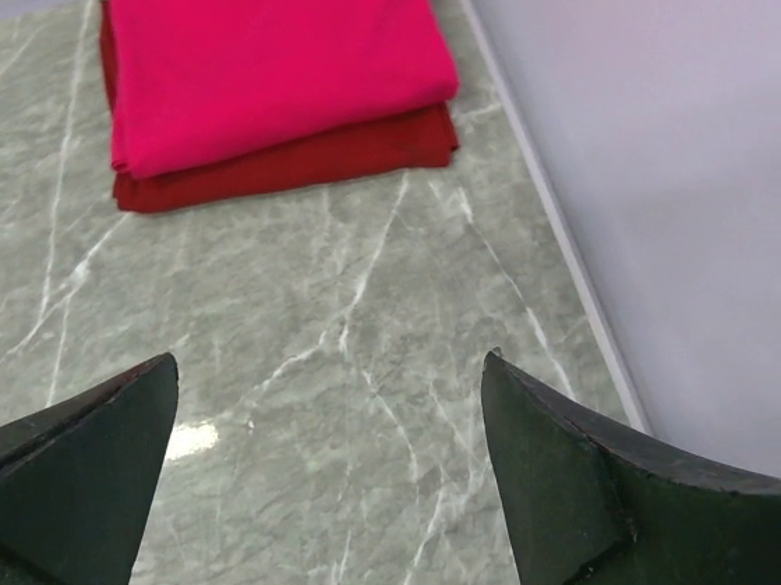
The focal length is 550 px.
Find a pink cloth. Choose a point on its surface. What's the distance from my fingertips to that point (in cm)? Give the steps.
Where the fingertips would meet: at (325, 370), depth ≈ 14.9 cm
Pink cloth: at (240, 61), depth ≈ 41.6 cm
Forward = object depth − fingertip depth = 41.6 − 14.9 = 26.7 cm
Right of the fingertips ≈ -7.5 cm
Down from the fingertips ≈ -20.2 cm
Total distance = √(forward² + right² + down²) = √(26.7² + (-7.5)² + (-20.2)²) = 34.3 cm
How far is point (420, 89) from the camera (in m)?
0.415
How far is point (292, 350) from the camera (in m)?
0.410
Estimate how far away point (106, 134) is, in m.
0.467
